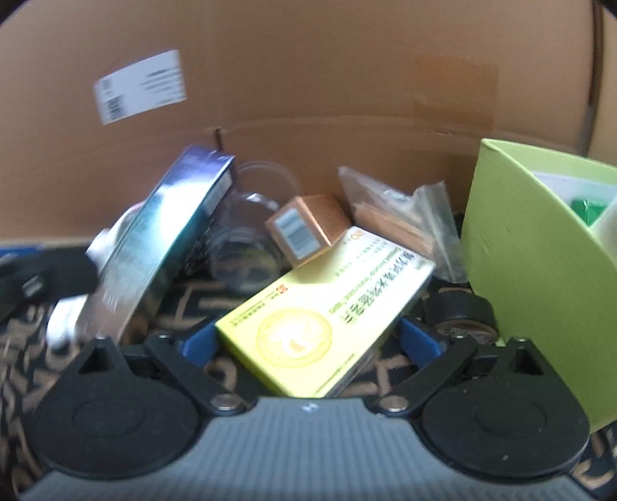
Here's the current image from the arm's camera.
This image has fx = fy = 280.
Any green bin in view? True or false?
True.
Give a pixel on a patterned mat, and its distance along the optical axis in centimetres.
x=201, y=296, 17.5 cm
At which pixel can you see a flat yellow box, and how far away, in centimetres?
x=320, y=320, 13.5 cm
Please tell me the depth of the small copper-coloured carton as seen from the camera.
14.4 cm.
